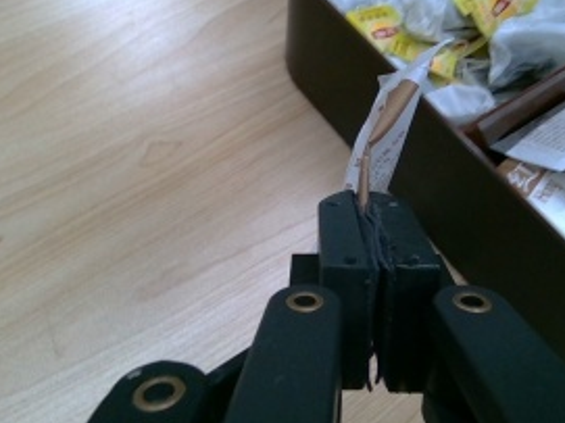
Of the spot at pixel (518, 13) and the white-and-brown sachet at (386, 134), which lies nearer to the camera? the white-and-brown sachet at (386, 134)
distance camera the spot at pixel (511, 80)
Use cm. 20.8 centimeters
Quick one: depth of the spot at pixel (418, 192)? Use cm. 18.9 centimeters
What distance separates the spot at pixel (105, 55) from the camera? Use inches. 9.6 inches
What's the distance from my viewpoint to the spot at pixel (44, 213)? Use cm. 20.1 centimeters
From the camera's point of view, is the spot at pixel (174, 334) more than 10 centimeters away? yes
